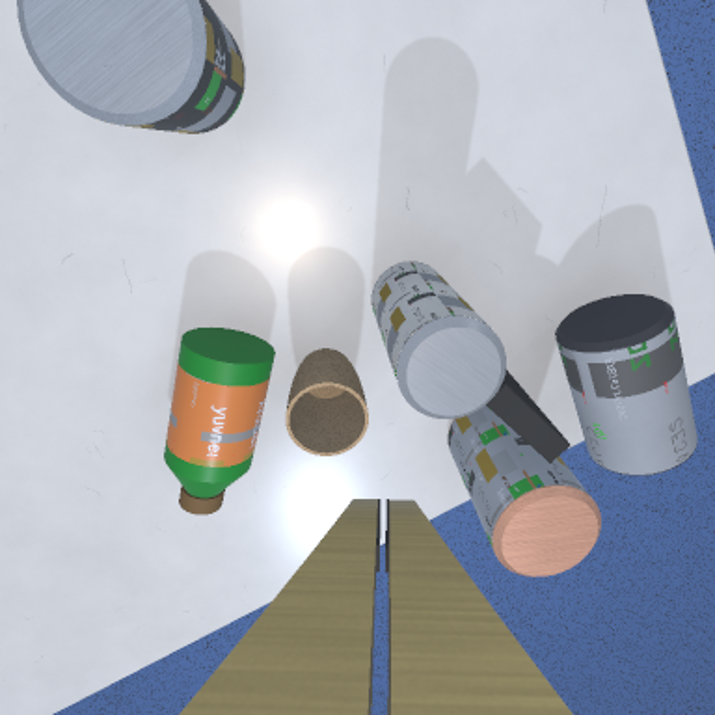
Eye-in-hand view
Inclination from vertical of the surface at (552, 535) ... 90 deg
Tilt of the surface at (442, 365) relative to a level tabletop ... 0 deg
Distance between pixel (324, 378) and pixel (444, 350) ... 0.097 m
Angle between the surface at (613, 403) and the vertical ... 51 deg
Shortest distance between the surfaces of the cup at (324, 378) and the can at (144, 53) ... 0.149 m
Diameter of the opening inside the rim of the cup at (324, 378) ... 0.045 m
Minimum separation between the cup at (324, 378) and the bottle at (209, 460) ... 0.015 m
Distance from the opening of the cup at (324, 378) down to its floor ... 0.067 m
